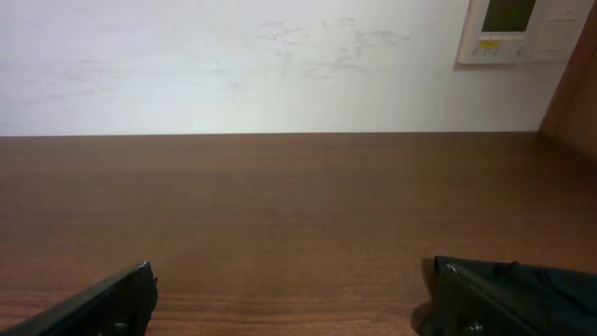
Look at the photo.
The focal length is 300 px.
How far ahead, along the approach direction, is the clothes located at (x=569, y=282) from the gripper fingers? 14.3 centimetres
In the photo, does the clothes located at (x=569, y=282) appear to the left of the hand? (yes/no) no
